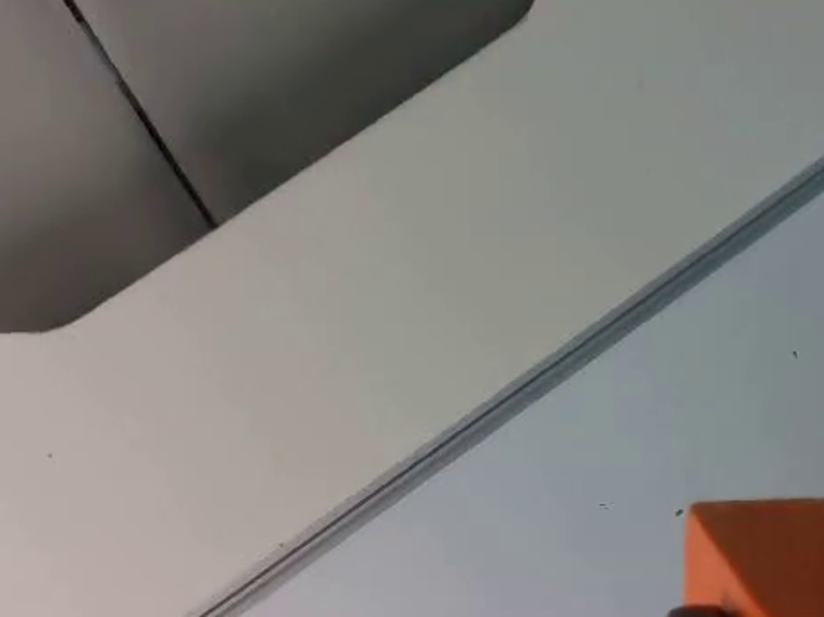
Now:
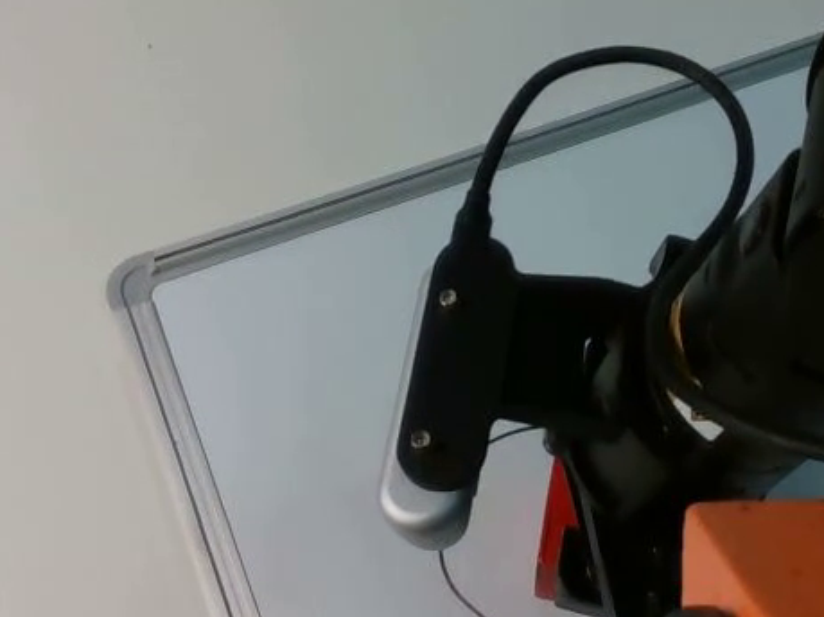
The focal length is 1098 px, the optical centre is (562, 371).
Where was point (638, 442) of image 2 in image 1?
out of view
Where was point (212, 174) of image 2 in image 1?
[133, 577]
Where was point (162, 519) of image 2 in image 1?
out of view
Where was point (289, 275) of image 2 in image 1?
out of view
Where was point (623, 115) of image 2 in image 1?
[499, 409]
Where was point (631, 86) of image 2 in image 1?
[500, 374]
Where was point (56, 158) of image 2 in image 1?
out of view
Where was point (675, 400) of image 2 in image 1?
out of view
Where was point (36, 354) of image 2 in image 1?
out of view
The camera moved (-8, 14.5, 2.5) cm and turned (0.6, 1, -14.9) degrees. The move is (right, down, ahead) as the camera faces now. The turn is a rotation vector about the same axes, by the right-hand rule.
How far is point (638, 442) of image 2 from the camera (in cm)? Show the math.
Same point in image 1: out of view, so can't triangulate
Depth by eye ≈ 31.3 cm
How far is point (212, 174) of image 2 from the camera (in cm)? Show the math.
Same point in image 1: (133, 577)
Lens distortion: small
With the camera's turn undone = (133, 577) rotated by (-0.6, -1, 14.9) degrees = (70, 469)
Parallax in y = 469 - 174 = 295 px
Pixels from centre = 469 - 371 = 98 px
Depth = (focal length * move down - pixels from centre * move ahead) / parallax = (1098 * 14.5 - 98 * 2.5) / 295 = (15921 - 245) / 295 = 15676 / 295 = 53.1 cm
